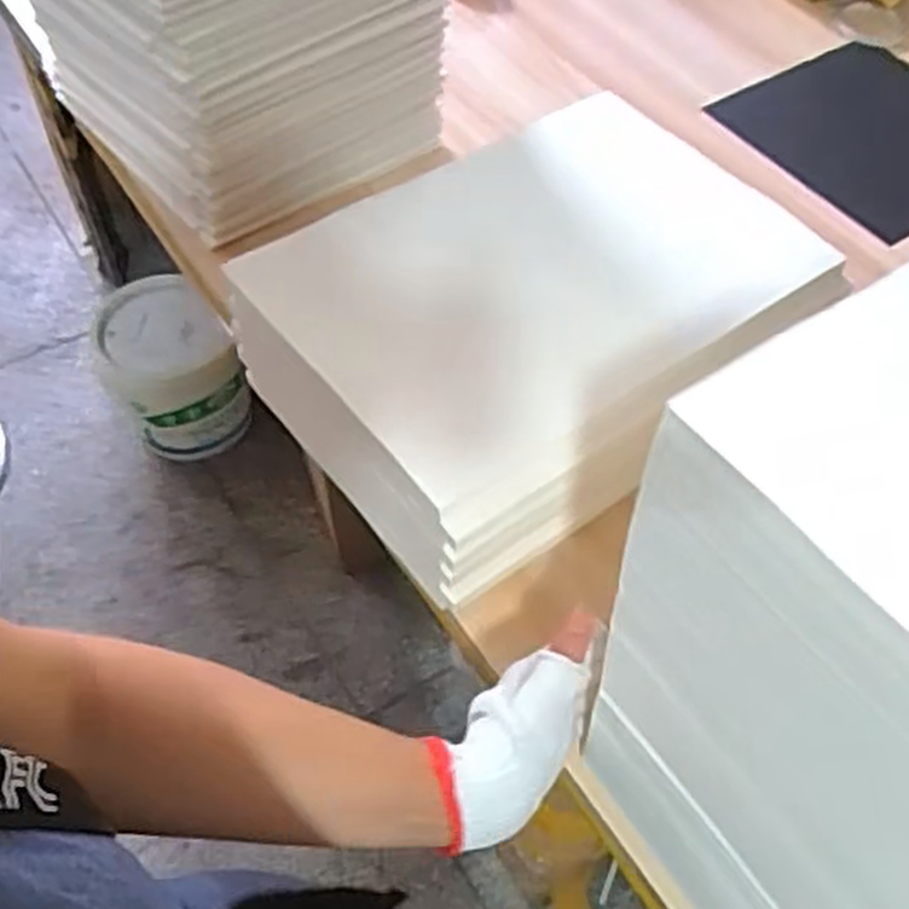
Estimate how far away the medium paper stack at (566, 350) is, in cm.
71.2
